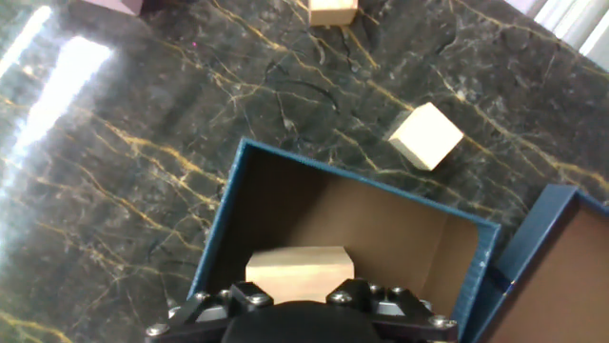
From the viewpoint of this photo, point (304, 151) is 34.5 cm away.
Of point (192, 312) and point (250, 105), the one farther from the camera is point (250, 105).
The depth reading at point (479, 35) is 33.9 cm.
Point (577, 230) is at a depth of 33.9 cm.
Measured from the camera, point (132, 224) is 34.8 cm away.
